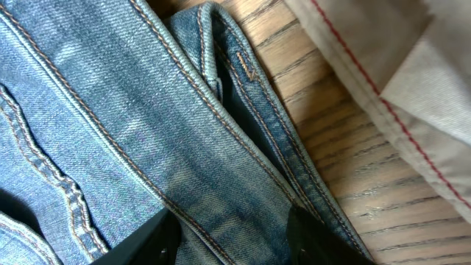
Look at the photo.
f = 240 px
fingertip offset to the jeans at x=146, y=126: Left 3.1 centimeters; up 3.7 centimeters; forward 0.7 centimeters
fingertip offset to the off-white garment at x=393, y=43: Right 4.5 centimeters; up 6.6 centimeters; back 0.1 centimeters
